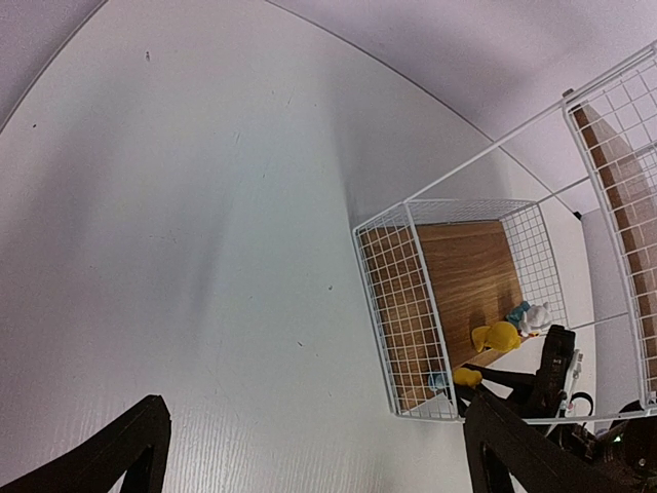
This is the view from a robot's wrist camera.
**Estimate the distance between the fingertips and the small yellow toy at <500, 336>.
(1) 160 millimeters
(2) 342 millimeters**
2

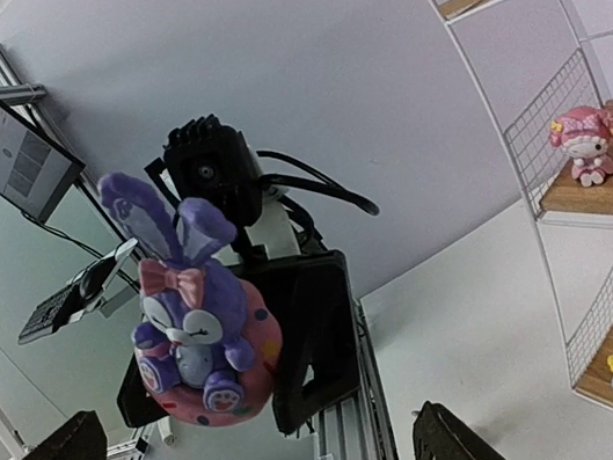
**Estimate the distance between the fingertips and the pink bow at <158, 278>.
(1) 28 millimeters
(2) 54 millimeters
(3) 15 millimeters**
2

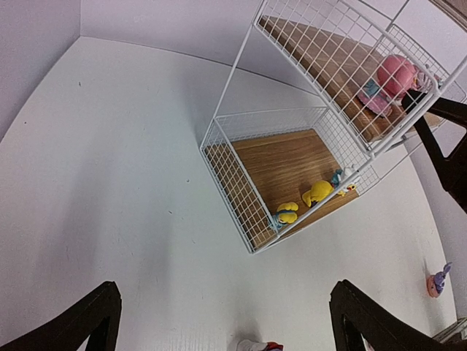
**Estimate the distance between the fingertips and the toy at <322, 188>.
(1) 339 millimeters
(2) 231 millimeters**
1

